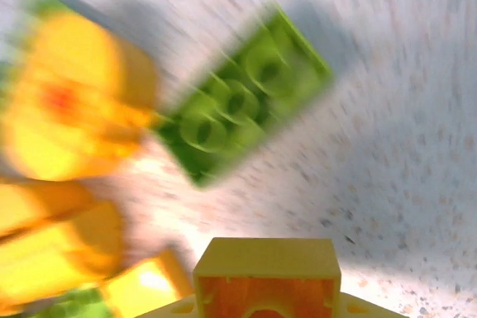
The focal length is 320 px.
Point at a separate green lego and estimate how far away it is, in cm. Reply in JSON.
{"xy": [276, 73], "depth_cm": 11.2}
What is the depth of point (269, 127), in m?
0.117
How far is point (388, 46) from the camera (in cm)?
12.2
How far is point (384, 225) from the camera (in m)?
0.129
